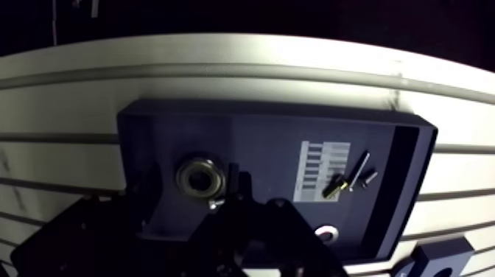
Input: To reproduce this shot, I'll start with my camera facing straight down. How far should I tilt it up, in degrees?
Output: 23°.
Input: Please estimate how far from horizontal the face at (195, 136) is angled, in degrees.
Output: 2°.
